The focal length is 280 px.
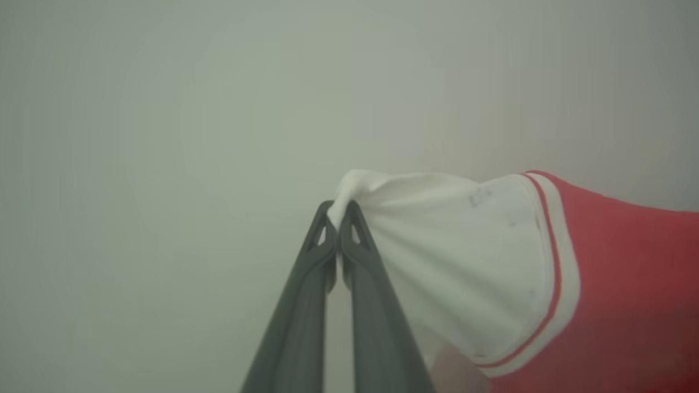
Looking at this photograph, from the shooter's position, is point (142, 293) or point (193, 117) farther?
point (142, 293)

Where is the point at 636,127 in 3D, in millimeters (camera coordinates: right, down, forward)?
(307, -74, 273)

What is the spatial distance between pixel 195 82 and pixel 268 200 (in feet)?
0.439

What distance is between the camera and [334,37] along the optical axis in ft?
0.813

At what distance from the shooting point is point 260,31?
0.805 feet

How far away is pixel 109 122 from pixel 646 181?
0.582m

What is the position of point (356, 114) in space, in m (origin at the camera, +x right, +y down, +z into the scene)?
(0.007, -0.081, 0.267)

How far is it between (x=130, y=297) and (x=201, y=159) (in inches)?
7.91

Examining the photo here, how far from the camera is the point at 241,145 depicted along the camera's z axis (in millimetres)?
275

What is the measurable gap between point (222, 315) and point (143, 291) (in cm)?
9.7

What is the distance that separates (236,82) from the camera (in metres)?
0.258

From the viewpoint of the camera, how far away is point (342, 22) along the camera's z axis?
24.4 cm

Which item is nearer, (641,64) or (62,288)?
(641,64)

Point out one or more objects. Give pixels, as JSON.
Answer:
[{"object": "garment", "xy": [610, 275]}]

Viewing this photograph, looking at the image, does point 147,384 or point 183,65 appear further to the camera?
point 147,384

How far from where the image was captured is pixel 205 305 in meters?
0.328

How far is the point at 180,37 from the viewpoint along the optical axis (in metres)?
0.246

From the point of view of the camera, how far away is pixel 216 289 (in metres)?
0.321
